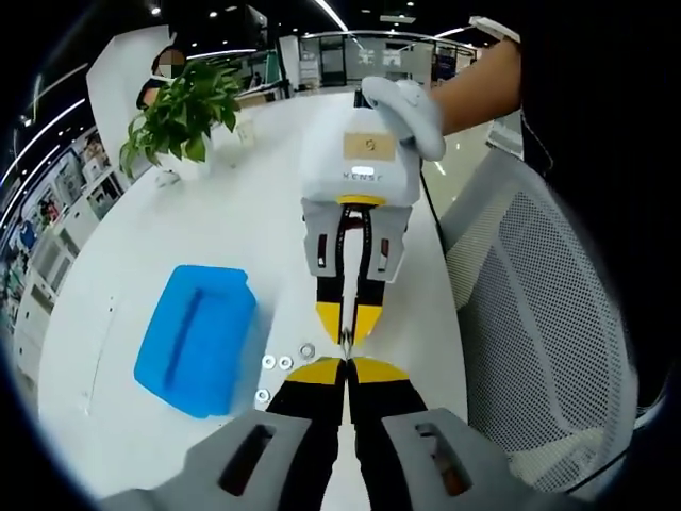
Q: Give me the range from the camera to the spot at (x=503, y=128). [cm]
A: 135.6
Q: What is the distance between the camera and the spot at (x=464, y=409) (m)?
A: 0.165
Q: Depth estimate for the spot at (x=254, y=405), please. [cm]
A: 18.1
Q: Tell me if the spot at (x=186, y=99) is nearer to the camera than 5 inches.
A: No
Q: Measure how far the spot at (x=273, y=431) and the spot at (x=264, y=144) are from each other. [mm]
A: 759
